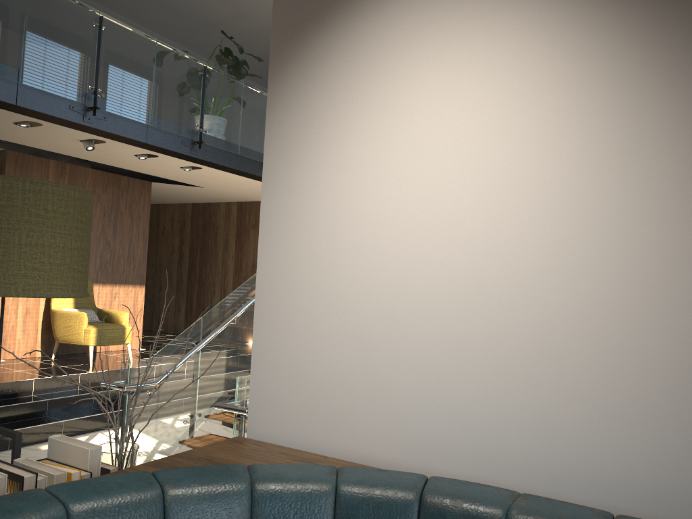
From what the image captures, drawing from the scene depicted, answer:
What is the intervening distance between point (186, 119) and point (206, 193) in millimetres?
3593

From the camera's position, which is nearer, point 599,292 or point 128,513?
point 128,513

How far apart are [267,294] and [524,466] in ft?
2.59

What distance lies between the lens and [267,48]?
1182cm

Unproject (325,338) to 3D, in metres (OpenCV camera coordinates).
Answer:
(-0.05, 0.18, 1.55)

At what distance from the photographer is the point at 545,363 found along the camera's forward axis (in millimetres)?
1273

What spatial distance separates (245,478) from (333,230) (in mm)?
648

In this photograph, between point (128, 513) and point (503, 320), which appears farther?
point (503, 320)

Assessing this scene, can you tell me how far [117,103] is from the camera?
249 inches

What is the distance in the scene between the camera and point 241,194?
10607 mm

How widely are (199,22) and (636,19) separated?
10.8 meters

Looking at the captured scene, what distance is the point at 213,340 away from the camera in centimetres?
541

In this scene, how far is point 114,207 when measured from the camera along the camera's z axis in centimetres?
909

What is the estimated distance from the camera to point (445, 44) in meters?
1.43

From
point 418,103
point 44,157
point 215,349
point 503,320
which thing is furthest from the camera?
point 44,157

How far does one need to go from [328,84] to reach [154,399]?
12.8 ft

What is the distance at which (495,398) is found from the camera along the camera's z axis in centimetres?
132

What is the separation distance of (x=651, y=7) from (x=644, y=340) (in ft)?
2.20

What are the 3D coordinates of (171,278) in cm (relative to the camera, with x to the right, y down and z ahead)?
(-359, 23, 1238)

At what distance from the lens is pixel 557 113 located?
1289mm

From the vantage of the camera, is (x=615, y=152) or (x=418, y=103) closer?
(x=615, y=152)

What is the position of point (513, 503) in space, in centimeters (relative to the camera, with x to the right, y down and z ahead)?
(32, 46, 116)

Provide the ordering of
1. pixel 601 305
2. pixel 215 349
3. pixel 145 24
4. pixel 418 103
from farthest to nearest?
1. pixel 145 24
2. pixel 215 349
3. pixel 418 103
4. pixel 601 305
